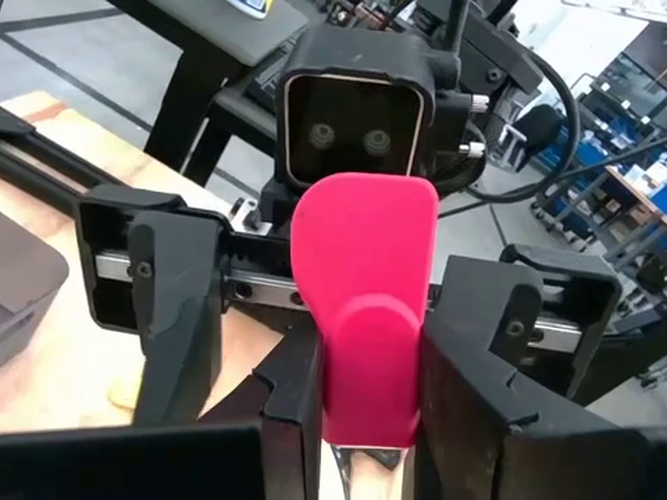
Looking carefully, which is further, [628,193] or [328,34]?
[628,193]

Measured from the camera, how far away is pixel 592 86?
181.37 inches

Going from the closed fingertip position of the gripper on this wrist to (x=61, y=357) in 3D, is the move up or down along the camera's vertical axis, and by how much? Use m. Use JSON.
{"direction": "down", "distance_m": 0.067}

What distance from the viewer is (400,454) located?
0.478 meters

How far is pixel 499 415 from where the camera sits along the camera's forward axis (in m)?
0.062

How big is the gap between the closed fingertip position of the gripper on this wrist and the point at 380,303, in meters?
0.021

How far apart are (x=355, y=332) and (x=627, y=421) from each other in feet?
11.677

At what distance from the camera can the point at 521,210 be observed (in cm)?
510.6

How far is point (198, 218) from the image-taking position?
14.1 cm

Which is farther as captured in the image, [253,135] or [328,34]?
[253,135]

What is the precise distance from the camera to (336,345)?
9.2cm

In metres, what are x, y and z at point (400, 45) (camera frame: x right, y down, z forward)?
(0.022, -0.068, 0.149)

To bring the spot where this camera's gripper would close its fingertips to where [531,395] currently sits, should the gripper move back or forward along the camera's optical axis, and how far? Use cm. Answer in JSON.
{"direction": "back", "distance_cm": 4.3}

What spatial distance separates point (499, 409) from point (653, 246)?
15.822 feet

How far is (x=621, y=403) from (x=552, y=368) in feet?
11.857

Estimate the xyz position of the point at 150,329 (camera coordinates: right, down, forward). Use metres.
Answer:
(-0.049, 0.021, 0.118)

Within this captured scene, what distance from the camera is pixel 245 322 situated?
49.8 cm

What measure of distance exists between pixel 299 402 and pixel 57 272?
1.085 ft

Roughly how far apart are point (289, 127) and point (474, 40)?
0.102m

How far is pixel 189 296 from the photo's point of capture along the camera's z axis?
0.419ft

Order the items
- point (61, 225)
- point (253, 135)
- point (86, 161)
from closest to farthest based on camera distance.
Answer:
1. point (61, 225)
2. point (86, 161)
3. point (253, 135)

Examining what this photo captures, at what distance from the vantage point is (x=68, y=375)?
0.351 metres

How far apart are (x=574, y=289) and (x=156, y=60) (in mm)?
3266

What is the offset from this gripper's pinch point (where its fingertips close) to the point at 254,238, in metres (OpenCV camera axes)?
(-0.037, -0.024, 0.051)

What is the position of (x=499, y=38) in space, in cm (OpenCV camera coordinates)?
(7.2, -9.2, 19.6)

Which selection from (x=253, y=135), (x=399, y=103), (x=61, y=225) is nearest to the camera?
(x=399, y=103)

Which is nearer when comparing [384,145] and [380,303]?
[380,303]
